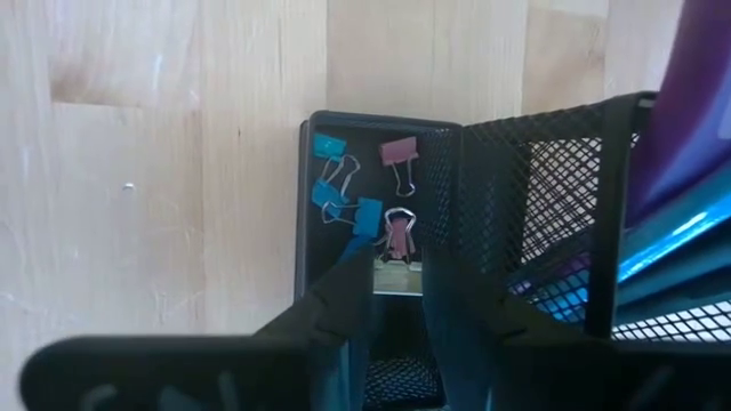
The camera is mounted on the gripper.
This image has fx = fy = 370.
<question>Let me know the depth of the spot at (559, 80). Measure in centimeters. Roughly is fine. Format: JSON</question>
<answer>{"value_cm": 18}</answer>
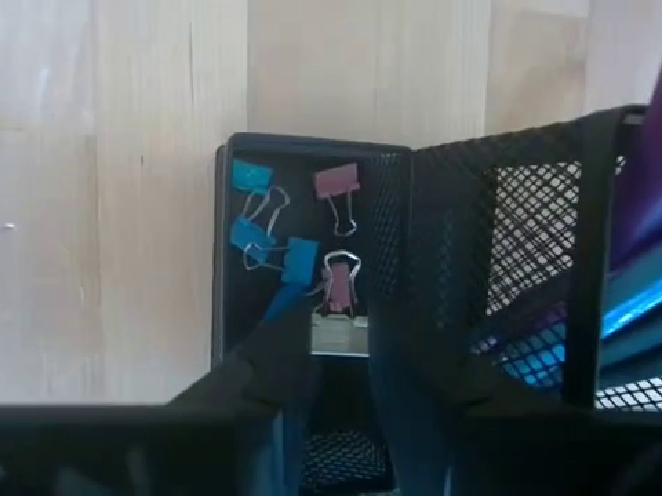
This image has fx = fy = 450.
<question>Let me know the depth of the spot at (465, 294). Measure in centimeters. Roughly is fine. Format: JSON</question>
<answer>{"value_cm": 11}</answer>
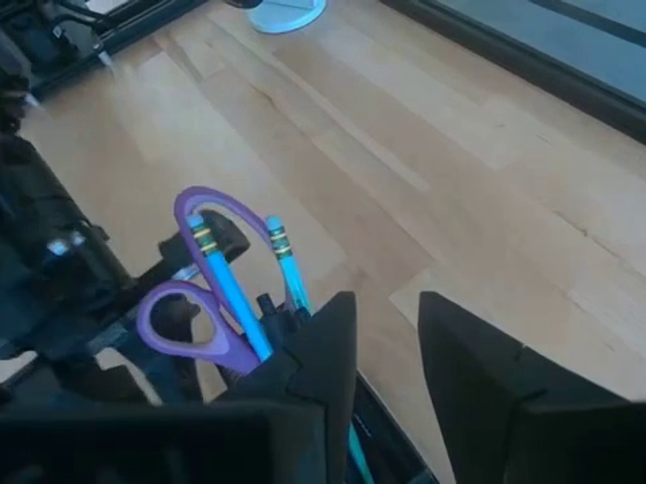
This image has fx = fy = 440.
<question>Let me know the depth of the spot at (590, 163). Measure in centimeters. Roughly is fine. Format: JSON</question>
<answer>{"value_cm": 34}</answer>
